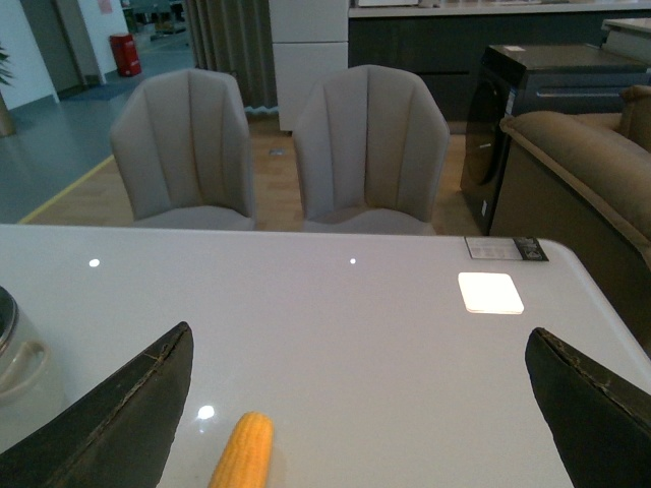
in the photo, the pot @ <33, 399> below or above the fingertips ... below
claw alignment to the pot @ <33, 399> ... left 304 mm, then down 264 mm
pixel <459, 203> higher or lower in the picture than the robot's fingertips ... higher
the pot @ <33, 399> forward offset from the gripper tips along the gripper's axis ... 197 mm
